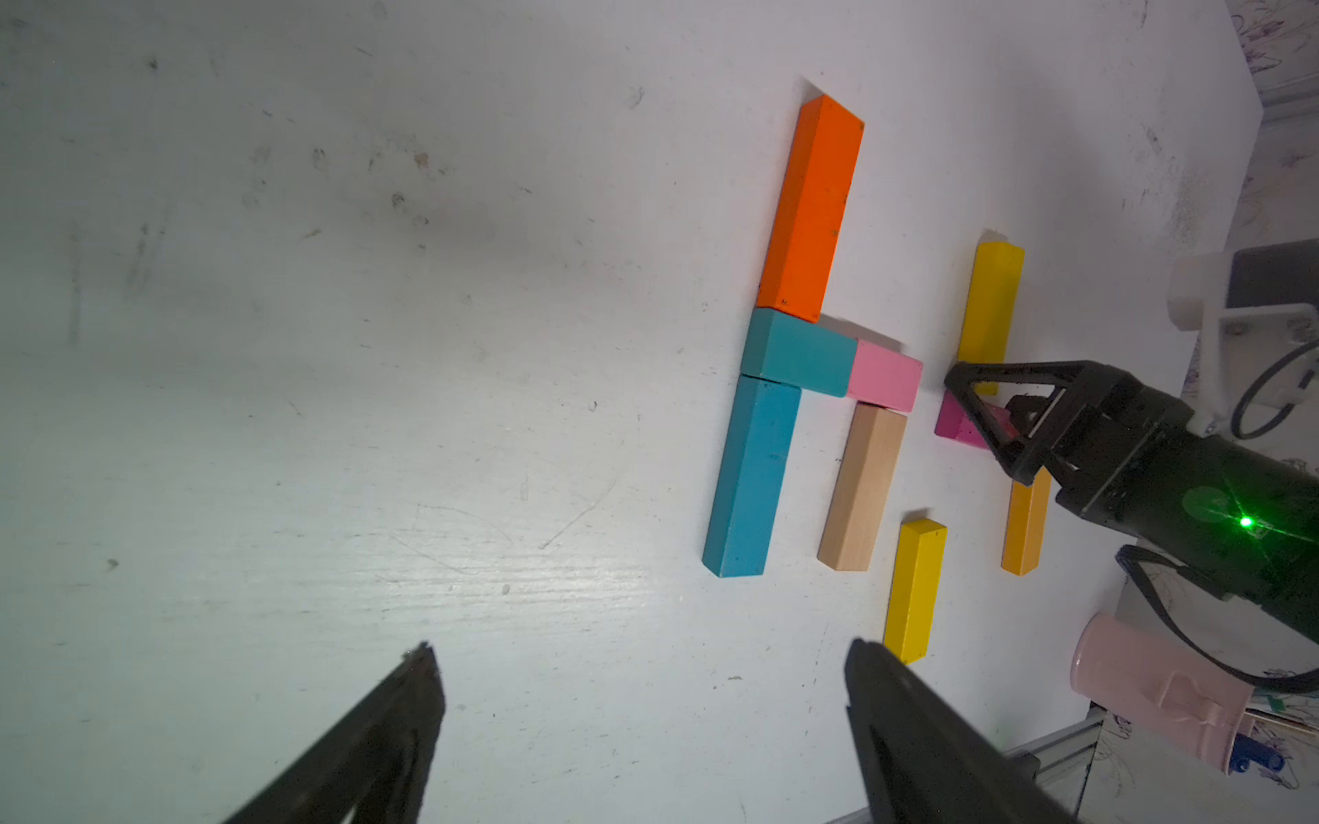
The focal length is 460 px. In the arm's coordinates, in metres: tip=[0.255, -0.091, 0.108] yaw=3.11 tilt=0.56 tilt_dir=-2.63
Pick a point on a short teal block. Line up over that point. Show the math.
Short teal block: pixel (762, 421)
Going straight down, the gripper lands at: (533, 499)
Offset right in the picture ≈ 0.105 m
Offset up in the picture ≈ 0.020 m
Picture right, in the arm's axes = (cos(yaw), sin(yaw)) = (cos(3.11), sin(3.11)) = (-1.000, 0.032)
Picture up, in the arm's axes = (-sin(yaw), cos(yaw)) = (-0.032, -1.000)
Move = offset right × picture right + offset up × picture up = 0.105 × (-1.000, 0.032) + 0.020 × (-0.032, -1.000) = (-0.106, -0.017) m
Goal = tip + move = (0.255, -0.091) + (-0.106, -0.017) = (0.149, -0.108) m
Length of the move = √((-0.106)² + (-0.017)²) = 0.107 m
Lined up to begin with (within 0.02 m)? 0.107 ≥ 0.02, so no
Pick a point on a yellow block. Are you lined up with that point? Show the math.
Yellow block: pixel (996, 272)
Going straight down, the gripper lands at: (533, 499)
Offset right in the picture ≈ 0.294 m
Offset up in the picture ≈ 0.090 m
Picture right, in the arm's axes = (cos(yaw), sin(yaw)) = (cos(3.11), sin(3.11)) = (-1.000, 0.032)
Picture up, in the arm's axes = (-sin(yaw), cos(yaw)) = (-0.032, -1.000)
Move = offset right × picture right + offset up × picture up = 0.294 × (-1.000, 0.032) + 0.090 × (-0.032, -1.000) = (-0.297, -0.081) m
Goal = tip + move = (0.255, -0.091) + (-0.297, -0.081) = (-0.042, -0.172) m
Length of the move = √((-0.297)² + (-0.081)²) = 0.308 m
Lined up (within 0.02 m)? 0.308 ≥ 0.02, so no
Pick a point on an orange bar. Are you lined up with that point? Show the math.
Orange bar: pixel (826, 144)
Going straight down, the gripper lands at: (533, 499)
Offset right in the picture ≈ 0.134 m
Offset up in the picture ≈ 0.136 m
Picture right, in the arm's axes = (cos(yaw), sin(yaw)) = (cos(3.11), sin(3.11)) = (-1.000, 0.032)
Picture up, in the arm's axes = (-sin(yaw), cos(yaw)) = (-0.032, -1.000)
Move = offset right × picture right + offset up × picture up = 0.134 × (-1.000, 0.032) + 0.136 × (-0.032, -1.000) = (-0.138, -0.132) m
Goal = tip + move = (0.255, -0.091) + (-0.138, -0.132) = (0.117, -0.223) m
Length of the move = √((-0.138)² + (-0.132)²) = 0.191 m
Lined up (within 0.02 m)? 0.191 ≥ 0.02, so no
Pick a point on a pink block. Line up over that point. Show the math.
Pink block: pixel (886, 373)
Going straight down, the gripper lands at: (533, 499)
Offset right in the picture ≈ 0.191 m
Offset up in the picture ≈ 0.037 m
Picture right, in the arm's axes = (cos(yaw), sin(yaw)) = (cos(3.11), sin(3.11)) = (-1.000, 0.032)
Picture up, in the arm's axes = (-sin(yaw), cos(yaw)) = (-0.032, -1.000)
Move = offset right × picture right + offset up × picture up = 0.191 × (-1.000, 0.032) + 0.037 × (-0.032, -1.000) = (-0.192, -0.031) m
Goal = tip + move = (0.255, -0.091) + (-0.192, -0.031) = (0.063, -0.122) m
Length of the move = √((-0.192)² + (-0.031)²) = 0.194 m
Lined up to begin with (within 0.02 m)? 0.194 ≥ 0.02, so no
